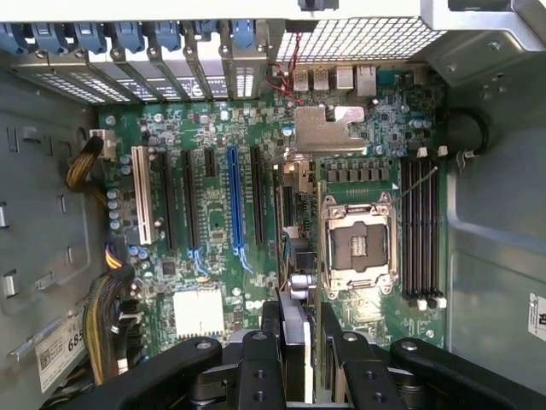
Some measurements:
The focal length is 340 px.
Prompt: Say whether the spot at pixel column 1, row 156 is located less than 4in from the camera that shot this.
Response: no

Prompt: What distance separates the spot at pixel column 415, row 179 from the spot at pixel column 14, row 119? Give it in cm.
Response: 31.5cm

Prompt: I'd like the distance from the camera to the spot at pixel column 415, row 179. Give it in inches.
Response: 12.6in

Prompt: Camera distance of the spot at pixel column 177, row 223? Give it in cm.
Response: 30.8cm

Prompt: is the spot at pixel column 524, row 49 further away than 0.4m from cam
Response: no

